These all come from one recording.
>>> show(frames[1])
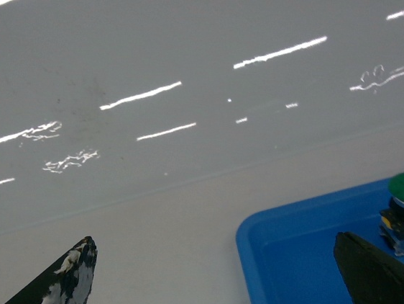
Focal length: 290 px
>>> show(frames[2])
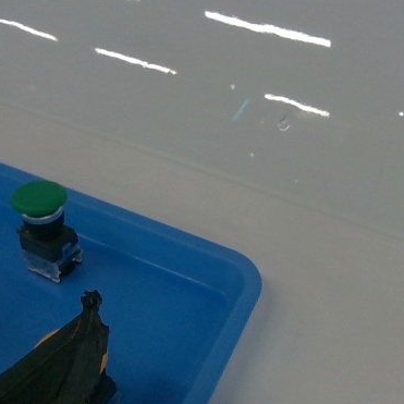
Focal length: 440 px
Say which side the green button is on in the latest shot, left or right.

left

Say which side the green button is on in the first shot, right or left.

right

